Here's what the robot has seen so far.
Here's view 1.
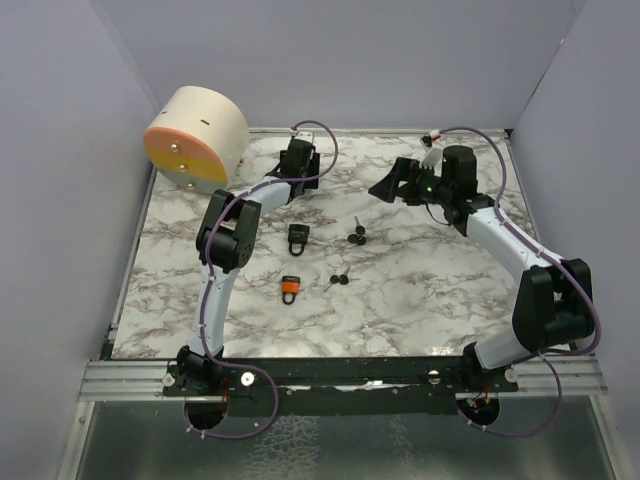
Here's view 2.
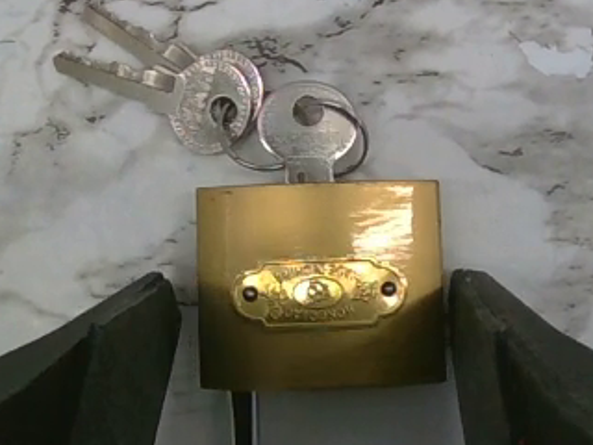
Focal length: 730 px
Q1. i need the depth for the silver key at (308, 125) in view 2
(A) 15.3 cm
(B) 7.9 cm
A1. (A) 15.3 cm

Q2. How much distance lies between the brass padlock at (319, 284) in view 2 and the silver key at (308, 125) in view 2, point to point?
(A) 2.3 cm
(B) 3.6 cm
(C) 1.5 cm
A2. (B) 3.6 cm

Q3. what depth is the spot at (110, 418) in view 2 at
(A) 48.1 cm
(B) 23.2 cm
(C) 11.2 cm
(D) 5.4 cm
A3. (C) 11.2 cm

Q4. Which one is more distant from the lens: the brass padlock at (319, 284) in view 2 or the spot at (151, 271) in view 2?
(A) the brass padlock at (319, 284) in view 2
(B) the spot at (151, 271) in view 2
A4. (B) the spot at (151, 271) in view 2

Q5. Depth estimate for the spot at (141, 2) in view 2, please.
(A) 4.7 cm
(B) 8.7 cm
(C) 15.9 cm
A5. (C) 15.9 cm

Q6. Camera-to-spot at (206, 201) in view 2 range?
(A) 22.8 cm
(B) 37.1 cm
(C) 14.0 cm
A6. (C) 14.0 cm

